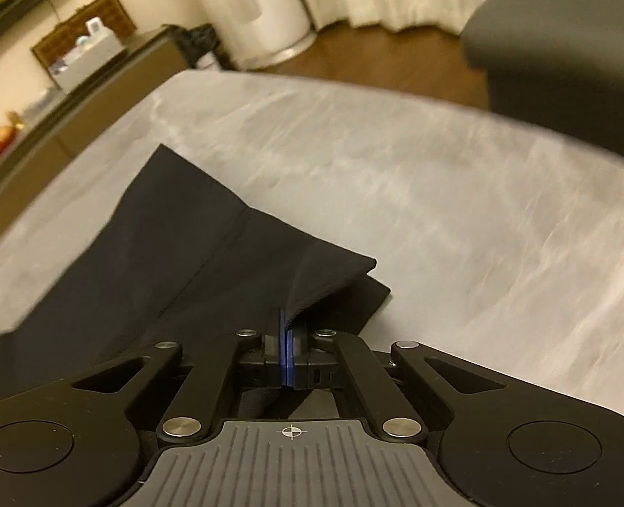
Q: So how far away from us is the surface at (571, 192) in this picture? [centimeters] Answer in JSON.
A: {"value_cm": 15.2}
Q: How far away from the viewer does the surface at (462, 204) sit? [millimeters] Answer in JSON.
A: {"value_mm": 173}
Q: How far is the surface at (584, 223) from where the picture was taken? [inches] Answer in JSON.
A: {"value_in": 5.5}
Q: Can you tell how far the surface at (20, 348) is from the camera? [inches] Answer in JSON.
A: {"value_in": 7.9}
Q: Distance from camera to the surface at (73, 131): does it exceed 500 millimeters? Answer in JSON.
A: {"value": true}
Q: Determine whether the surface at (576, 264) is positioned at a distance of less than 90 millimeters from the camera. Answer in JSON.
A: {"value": false}
